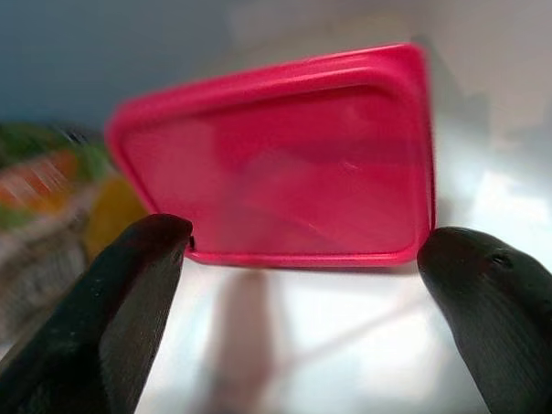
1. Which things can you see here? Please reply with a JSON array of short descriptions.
["pinkish-red rectangular plastic object", "two black gripper fingers", "blurry multicoloured items at the left", "shiny pale surface"]
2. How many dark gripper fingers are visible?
There are two dark gripper fingers in view.
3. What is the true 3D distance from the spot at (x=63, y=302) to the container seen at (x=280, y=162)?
Approximately 6 centimetres.
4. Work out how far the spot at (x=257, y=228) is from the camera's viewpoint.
11 centimetres.
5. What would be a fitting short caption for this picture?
Bright pinkish-red plastic object between gripper fingers
